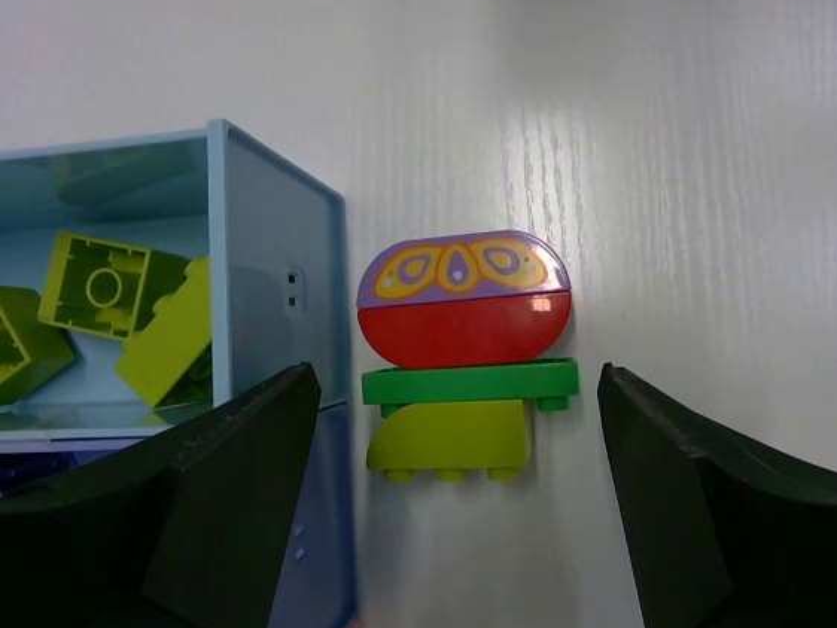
How much reach is still needed along the approach axis to get level with the green block near (x=104, y=283)?
Answer: 2.1 inches
gripper to the green block near (x=104, y=283): go left or go right?
Answer: Left
